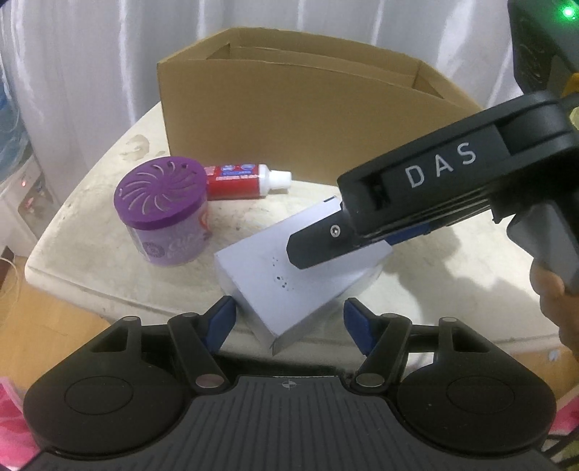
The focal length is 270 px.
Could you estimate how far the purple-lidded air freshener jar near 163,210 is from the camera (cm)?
approximately 14.2 cm
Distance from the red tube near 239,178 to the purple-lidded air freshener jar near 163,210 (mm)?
approximately 78 mm
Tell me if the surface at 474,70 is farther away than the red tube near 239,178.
yes
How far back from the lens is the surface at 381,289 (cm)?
approximately 18.4 cm
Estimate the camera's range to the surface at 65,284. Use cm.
approximately 15.3 cm
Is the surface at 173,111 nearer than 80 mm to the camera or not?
no
